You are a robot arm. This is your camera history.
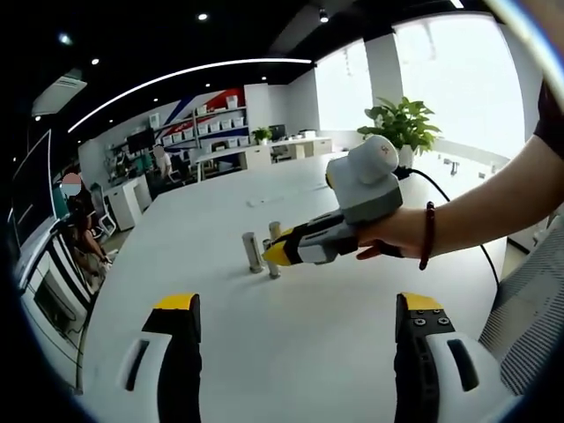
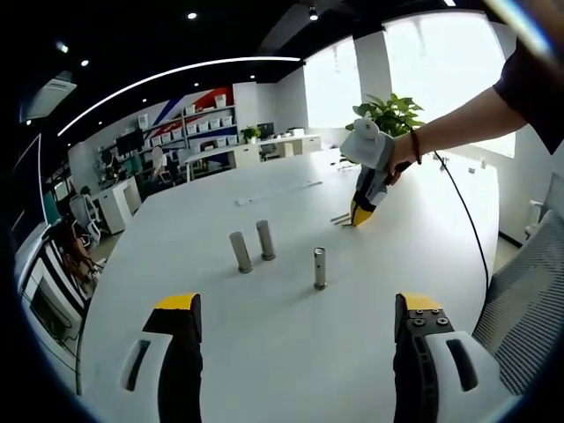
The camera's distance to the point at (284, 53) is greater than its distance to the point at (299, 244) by 2.929 m.
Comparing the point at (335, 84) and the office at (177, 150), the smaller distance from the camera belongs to the point at (335, 84).
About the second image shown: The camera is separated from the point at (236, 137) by 4.712 m.
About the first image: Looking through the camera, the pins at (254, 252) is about 0.268 m away.
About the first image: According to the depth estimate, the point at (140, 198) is 2.727 m from the camera.
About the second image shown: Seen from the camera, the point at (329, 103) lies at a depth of 3.340 m.
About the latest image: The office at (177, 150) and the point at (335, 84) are 4.189 m apart.
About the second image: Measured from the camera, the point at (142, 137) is 2.591 m away.
